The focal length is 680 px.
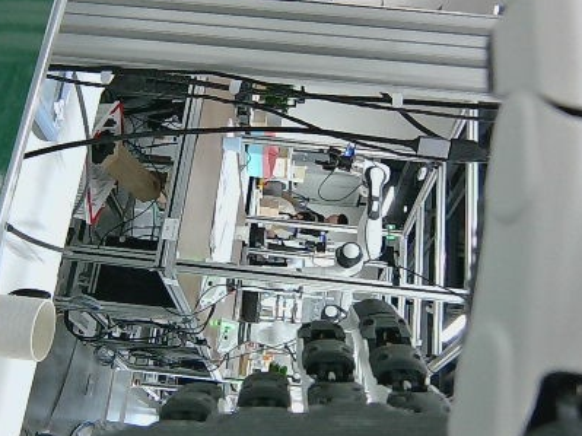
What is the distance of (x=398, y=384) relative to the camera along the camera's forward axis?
0.188 metres

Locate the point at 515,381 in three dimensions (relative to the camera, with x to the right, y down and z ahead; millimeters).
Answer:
(23, 17, 71)

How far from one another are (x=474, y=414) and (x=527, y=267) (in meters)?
0.018

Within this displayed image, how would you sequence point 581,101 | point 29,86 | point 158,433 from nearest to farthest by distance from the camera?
1. point 581,101
2. point 158,433
3. point 29,86

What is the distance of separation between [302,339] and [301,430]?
113 mm

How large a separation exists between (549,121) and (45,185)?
108.9 centimetres

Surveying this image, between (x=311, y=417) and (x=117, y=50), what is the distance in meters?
0.465

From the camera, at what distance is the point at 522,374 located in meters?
0.071

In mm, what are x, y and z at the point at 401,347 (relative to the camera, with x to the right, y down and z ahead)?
(32, 37, 195)

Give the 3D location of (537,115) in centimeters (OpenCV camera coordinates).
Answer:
(2.7, -1.1, 7.5)

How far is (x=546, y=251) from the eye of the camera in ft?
0.232

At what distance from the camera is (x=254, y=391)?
18.4cm

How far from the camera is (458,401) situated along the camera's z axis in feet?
0.259

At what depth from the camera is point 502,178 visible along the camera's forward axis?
0.254 feet

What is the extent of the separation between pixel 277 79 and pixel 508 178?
1.506 feet

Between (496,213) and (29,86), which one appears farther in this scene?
(29,86)

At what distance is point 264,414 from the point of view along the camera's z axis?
10.2 centimetres

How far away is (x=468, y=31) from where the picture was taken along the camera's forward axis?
51.3 cm

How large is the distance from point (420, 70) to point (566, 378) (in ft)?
1.517

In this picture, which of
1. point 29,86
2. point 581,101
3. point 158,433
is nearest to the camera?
point 581,101

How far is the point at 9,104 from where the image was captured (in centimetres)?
32.3
